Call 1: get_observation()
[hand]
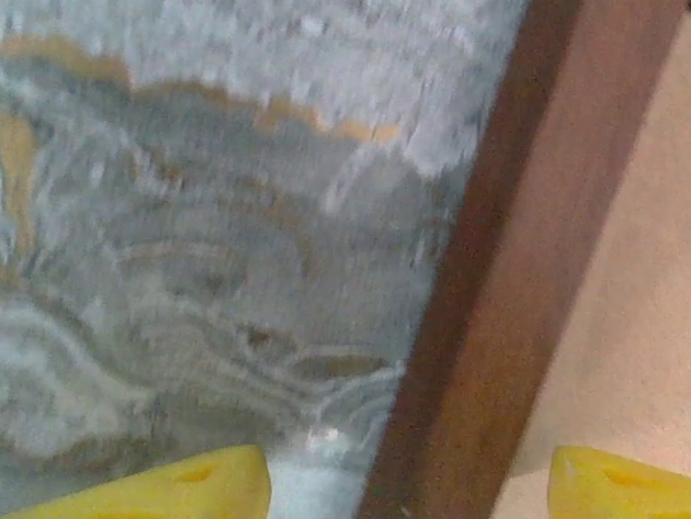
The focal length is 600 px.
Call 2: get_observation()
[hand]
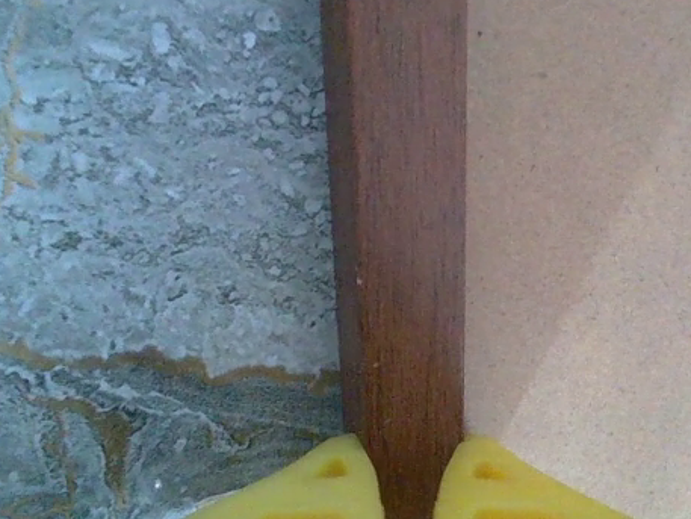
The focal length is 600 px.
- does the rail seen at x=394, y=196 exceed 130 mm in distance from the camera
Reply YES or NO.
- NO
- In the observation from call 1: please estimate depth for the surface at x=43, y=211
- about 78 mm
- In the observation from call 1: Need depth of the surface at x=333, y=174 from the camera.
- about 84 mm
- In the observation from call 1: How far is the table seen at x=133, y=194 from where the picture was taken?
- about 79 mm
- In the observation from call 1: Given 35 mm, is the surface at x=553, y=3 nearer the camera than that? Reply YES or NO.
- NO
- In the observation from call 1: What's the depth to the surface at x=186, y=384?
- about 88 mm
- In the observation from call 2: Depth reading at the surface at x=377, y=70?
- about 73 mm
